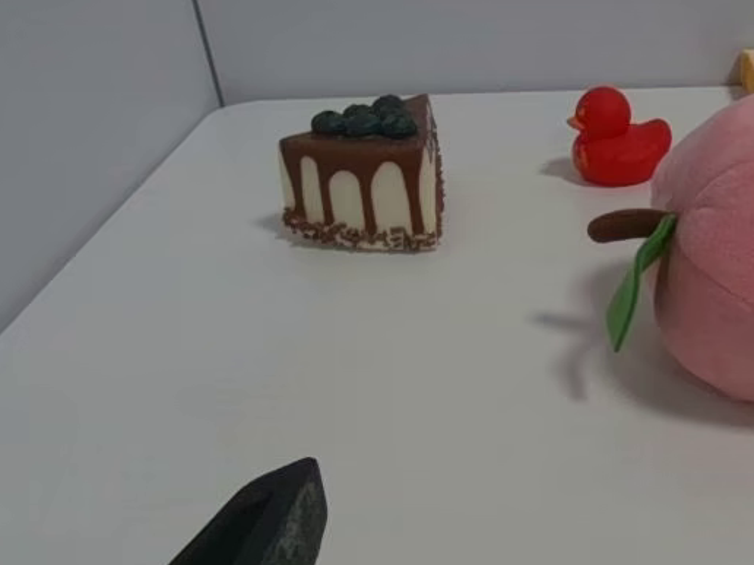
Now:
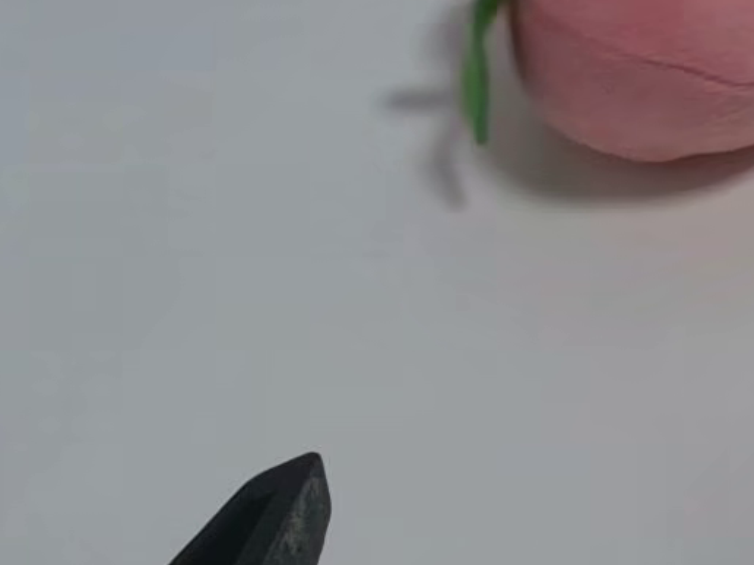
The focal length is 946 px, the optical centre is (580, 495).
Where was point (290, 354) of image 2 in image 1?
[416, 474]
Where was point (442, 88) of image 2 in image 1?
[585, 317]
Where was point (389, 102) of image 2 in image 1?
[540, 320]
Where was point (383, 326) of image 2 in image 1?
[500, 470]
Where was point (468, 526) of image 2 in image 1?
out of view
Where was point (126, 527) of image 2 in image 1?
out of view
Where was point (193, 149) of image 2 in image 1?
[371, 319]
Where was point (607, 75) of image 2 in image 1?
[730, 318]
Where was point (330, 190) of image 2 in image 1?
[477, 369]
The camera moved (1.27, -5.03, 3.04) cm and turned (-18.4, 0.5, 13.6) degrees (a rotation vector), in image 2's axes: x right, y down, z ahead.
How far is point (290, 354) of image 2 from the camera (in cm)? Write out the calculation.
Same point in image 1: (416, 474)
Lens distortion: small
With the camera's turn undone = (416, 474) rotated by (18.4, -0.5, -13.6) degrees = (361, 204)
Parallax in y = 204 − 354 = -150 px
Pixels from centre = 204 − 495 = -291 px
Depth = (focal length × move down − pixels from centre × move ahead) ÷ parallax = (946 × (-5.03) − (-291) × 3.04) ÷ (-150) = (-4758.38 − (-884.64)) ÷ (-150) = -3873.74 ÷ (-150) = 25.8 cm
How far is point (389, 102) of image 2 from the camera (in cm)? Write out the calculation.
Same point in image 1: (540, 320)
Lens distortion: small
With the camera's turn undone = (540, 320) rotated by (18.4, -0.5, -13.6) degrees = (442, -6)
Parallax in y = -6 − 102 = -108 px
Pixels from centre = -6 − 495 = -501 px
Depth = (focal length × move down − pixels from centre × move ahead) ÷ parallax = (946 × (-5.03) − (-501) × 3.04) ÷ (-108) = (-4758.38 − (-1523.04)) ÷ (-108) = -3235.34 ÷ (-108) = 30.0 cm
